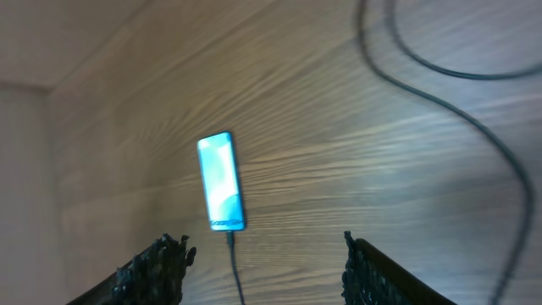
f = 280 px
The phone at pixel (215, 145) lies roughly 0.37 meters from the fingertips.
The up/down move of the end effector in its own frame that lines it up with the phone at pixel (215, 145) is 0.11 meters down.
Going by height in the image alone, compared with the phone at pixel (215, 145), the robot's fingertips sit lower.
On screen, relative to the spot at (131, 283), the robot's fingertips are higher.
